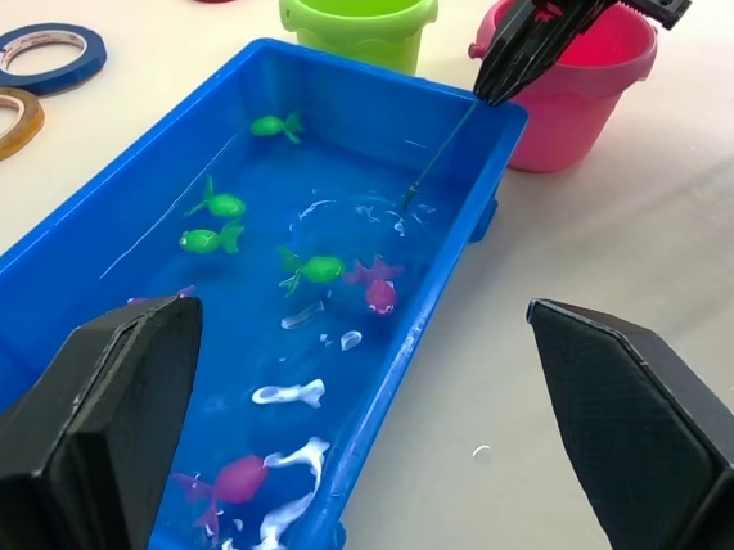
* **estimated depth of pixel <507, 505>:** 9.1 inches
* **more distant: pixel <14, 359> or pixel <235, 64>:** pixel <235, 64>
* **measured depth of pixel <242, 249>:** 12.2 inches
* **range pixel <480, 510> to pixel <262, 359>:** 5.1 inches
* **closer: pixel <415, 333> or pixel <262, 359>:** pixel <415, 333>
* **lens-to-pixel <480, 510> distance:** 9.0 inches
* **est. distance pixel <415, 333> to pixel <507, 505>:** 3.8 inches
